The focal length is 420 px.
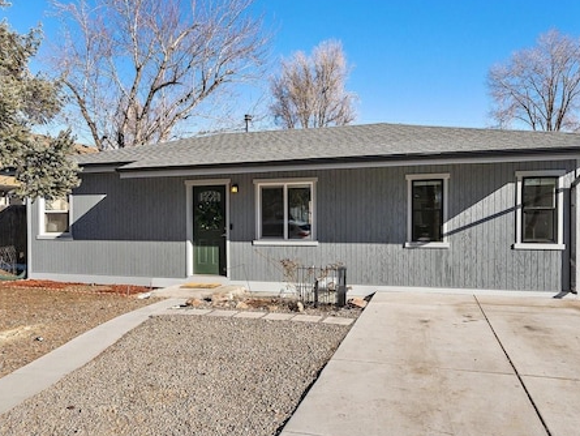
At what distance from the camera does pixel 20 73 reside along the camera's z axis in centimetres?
701

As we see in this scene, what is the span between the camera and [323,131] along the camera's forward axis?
11396 mm

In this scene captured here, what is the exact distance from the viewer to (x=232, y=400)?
3.59 metres

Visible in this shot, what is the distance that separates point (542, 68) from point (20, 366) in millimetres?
30926

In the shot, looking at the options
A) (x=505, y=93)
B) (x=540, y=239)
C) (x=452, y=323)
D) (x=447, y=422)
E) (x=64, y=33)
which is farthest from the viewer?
(x=505, y=93)

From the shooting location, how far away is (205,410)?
3394 millimetres

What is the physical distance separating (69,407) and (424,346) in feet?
12.3

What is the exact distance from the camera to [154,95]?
2128 cm

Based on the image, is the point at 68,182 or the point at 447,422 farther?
the point at 68,182

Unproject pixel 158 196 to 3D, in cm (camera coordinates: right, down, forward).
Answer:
(-310, -50, 984)

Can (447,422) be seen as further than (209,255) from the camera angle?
No

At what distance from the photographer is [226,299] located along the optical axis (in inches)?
308

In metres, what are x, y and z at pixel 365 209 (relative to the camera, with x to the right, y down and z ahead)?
(1.55, -0.17, 8.48)

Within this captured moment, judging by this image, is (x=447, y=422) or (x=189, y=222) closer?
(x=447, y=422)

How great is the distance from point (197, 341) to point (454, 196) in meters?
5.49

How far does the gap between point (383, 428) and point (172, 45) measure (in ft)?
68.8

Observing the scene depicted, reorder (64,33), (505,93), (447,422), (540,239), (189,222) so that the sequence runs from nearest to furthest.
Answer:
(447,422) → (540,239) → (189,222) → (64,33) → (505,93)

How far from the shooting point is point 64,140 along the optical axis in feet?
22.4

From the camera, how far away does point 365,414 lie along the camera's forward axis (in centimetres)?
322

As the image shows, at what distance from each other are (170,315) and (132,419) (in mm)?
3557

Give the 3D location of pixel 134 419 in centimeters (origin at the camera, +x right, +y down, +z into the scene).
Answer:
(-123, 160, 325)

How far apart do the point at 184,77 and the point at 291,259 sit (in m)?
15.7

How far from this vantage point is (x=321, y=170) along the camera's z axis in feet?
28.6
